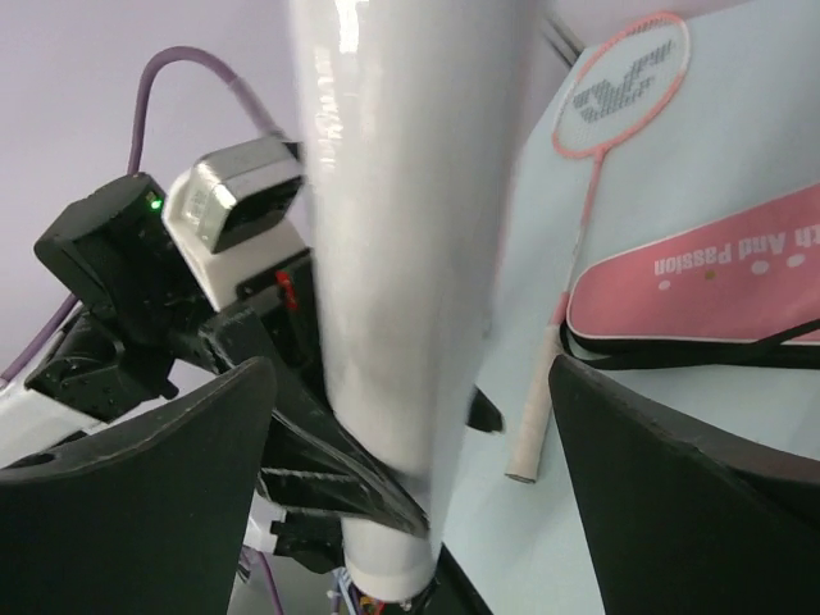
### What's the distance from the claw tips to the long white tube in inches? Round it. Just the number.
3

### Horizontal alignment with the racket handle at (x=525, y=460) requires moving which way, left or right?
right

### What's the remaining forward stroke to the racket handle in inches? Round it. Just the number.
4

